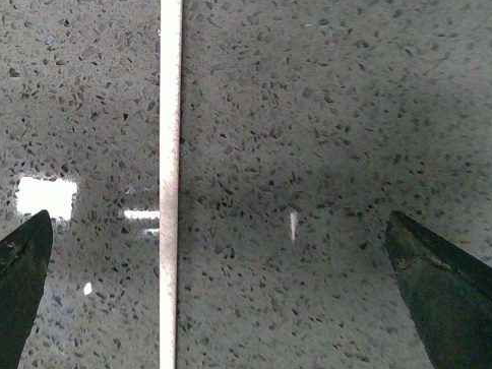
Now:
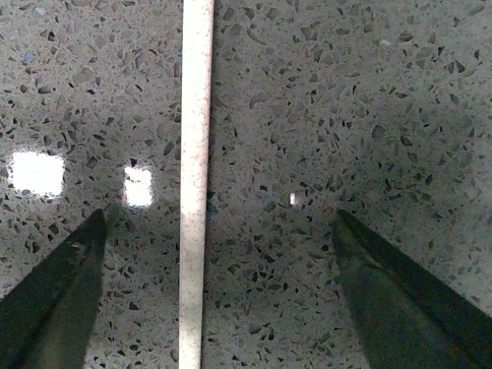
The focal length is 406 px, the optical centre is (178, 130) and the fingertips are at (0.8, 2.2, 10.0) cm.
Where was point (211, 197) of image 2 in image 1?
[184, 142]
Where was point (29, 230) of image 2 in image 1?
[46, 169]
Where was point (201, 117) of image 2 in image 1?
[174, 79]
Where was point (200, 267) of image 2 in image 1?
[175, 196]
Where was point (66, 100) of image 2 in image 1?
[76, 69]
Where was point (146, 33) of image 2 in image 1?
[135, 20]
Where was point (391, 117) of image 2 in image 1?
[316, 81]
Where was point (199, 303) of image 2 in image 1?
[175, 229]
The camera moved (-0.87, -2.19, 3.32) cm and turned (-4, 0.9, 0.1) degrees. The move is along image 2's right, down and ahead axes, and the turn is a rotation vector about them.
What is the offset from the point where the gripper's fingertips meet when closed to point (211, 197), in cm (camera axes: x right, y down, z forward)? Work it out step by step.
Match in image 1: (184, 142)
Lens distortion: small
Corrected for the turn = (184, 142) rotated by (4, -0.9, -0.1) degrees = (178, 114)
Disparity in y = 114 - 197 = -83 px
Pixels from centre = 114 - 130 = -16 px
Depth = (focal length × move down - pixels from centre × move ahead) / disparity = (406 × (-2.19) - (-16) × 3.32) / (-83) = (-889.14 - (-53.12)) / (-83) = -836.02 / (-83) = 10.1 cm
Right of the camera = (x - centre x) × depth / focal length = (211 - 178) × 10.1 / 406 = 0.8 cm
Down from the camera = (y - centre y) × depth / focal length = (197 - 130) × 10.1 / 406 = 1.7 cm
From the fingertips = (right, down, depth) - fingertips = (0.8, 1.7, 10.1) - (0.8, 2.2, 10.0) = (0.0, -0.5, 0.1) cm
Would the fingertips close on that exact spot? yes
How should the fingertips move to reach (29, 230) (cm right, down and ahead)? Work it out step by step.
Match in image 1: (46, 169)
Lens distortion: small
Corrected for the turn = (46, 169) rotated by (4, -0.9, -0.1) degrees = (40, 141)
Disparity in y = 141 - 230 = -89 px
Pixels from centre = 141 - 130 = 11 px
Depth = (focal length × move down - pixels from centre × move ahead) / disparity = (406 × (-2.19) - 11 × 3.32) / (-89) = (-889.14 - 36.52) / (-89) = -925.66 / (-89) = 10.4 cm
Right of the camera = (x - centre x) × depth / focal length = (29 - 178) × 10.4 / 406 = -3.8 cm
Down from the camera = (y - centre y) × depth / focal length = (230 - 130) × 10.4 / 406 = 2.6 cm
From the fingertips = (right, down, depth) - fingertips = (-3.8, 2.6, 10.4) - (0.8, 2.2, 10.0) = (-4.6, 0.4, 0.4) cm
Would the fingertips close on that exact spot? maybe
